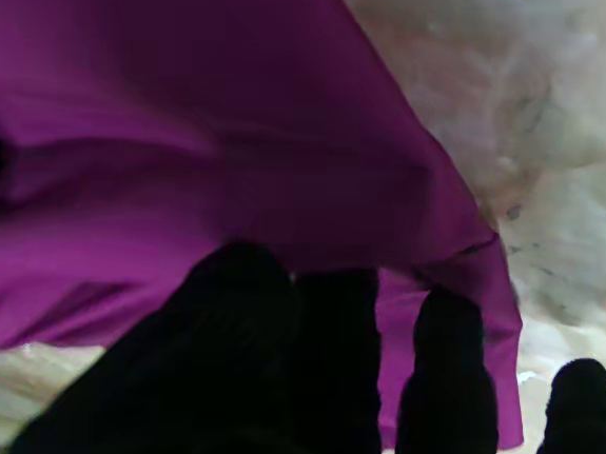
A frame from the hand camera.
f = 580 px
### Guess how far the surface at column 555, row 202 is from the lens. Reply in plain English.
In camera coordinates, the surface at column 555, row 202 has a depth of 12.8 cm.

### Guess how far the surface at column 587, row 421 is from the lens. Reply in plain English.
In camera coordinates, the surface at column 587, row 421 has a depth of 11.3 cm.

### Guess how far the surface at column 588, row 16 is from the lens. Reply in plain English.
In camera coordinates, the surface at column 588, row 16 has a depth of 9.2 cm.

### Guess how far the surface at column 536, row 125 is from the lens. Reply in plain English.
In camera coordinates, the surface at column 536, row 125 has a depth of 11.3 cm.

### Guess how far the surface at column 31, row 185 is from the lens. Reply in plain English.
In camera coordinates, the surface at column 31, row 185 has a depth of 15.3 cm.

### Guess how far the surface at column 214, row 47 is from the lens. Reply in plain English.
In camera coordinates, the surface at column 214, row 47 has a depth of 11.6 cm.

